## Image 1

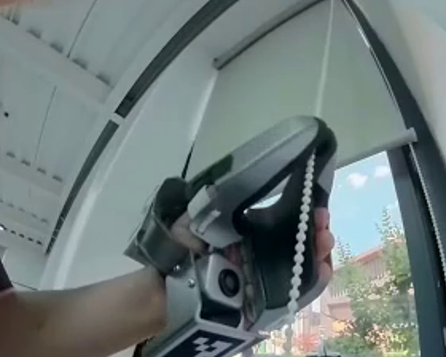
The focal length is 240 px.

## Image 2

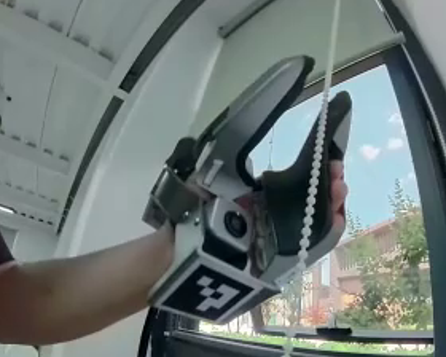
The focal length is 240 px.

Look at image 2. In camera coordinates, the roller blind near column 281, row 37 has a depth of 0.78 m.
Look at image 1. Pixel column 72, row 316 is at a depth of 0.18 m.
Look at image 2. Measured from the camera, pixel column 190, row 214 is 0.17 m away.
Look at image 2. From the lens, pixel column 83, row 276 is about 0.20 m away.
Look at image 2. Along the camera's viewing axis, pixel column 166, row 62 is 0.99 m out.
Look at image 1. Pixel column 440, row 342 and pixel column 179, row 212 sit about 0.32 m from each other.
